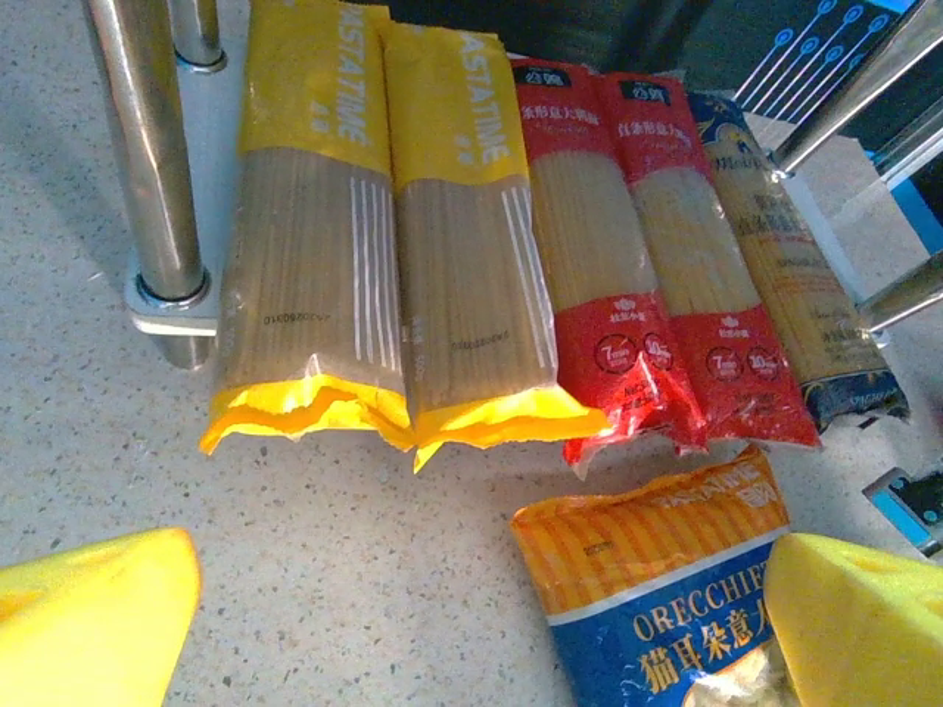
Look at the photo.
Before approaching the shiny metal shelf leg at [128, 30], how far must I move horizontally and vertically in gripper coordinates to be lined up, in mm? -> left: 95, up: 81
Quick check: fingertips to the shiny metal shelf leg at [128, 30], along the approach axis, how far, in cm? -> 10.5
